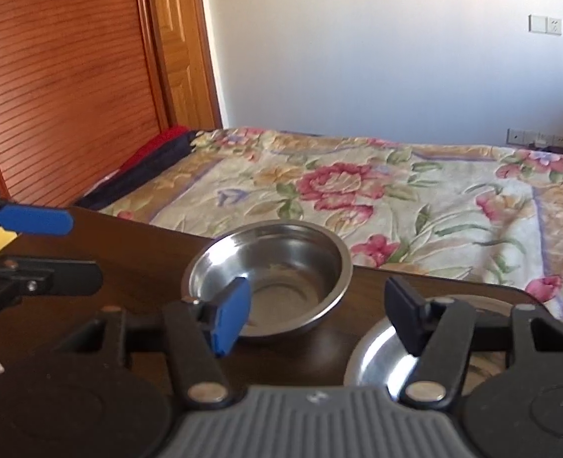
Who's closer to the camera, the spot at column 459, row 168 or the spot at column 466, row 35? spot at column 459, row 168
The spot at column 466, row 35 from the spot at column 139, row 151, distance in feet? 4.9
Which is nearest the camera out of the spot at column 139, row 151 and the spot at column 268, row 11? spot at column 139, row 151
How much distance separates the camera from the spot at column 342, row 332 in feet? 0.9
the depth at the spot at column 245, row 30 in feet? 6.4
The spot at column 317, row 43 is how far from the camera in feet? 5.9
